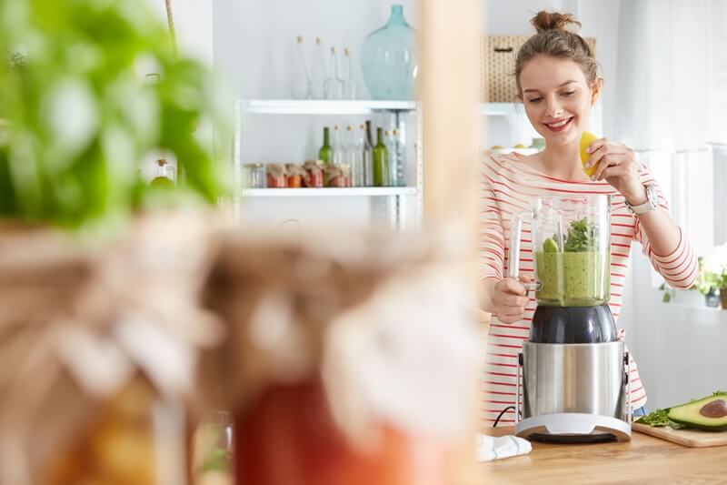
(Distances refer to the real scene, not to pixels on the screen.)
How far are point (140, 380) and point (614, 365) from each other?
1476 millimetres

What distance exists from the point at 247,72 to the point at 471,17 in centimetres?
419

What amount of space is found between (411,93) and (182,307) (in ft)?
12.7

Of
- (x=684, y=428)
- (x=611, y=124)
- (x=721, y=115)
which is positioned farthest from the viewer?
(x=611, y=124)

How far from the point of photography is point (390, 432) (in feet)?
1.07

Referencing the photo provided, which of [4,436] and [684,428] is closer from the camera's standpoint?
[4,436]

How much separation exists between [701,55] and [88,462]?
13.6ft

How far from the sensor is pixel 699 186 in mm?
4270

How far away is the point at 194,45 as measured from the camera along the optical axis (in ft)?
10.1

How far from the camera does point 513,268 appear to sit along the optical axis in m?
1.98

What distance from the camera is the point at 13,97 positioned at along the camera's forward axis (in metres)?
0.29

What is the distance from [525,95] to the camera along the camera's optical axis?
2.29 metres

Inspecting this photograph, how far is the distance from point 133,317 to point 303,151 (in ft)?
13.9

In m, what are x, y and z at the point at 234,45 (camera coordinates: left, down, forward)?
(0.64, -0.97, 4.45)

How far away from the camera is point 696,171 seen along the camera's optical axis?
169 inches

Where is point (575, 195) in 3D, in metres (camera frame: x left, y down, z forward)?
(-0.54, -0.12, 2.30)

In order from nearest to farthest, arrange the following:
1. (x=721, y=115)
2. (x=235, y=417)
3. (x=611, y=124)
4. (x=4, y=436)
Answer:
(x=4, y=436) < (x=235, y=417) < (x=721, y=115) < (x=611, y=124)

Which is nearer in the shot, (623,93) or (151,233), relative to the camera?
(151,233)

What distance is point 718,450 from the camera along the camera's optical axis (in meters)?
1.51

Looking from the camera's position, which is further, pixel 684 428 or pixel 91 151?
pixel 684 428

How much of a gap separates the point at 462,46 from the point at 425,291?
0.38 ft

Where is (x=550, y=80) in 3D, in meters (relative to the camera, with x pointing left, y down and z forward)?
(-0.46, -0.40, 2.23)

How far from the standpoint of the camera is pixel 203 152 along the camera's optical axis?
34 centimetres
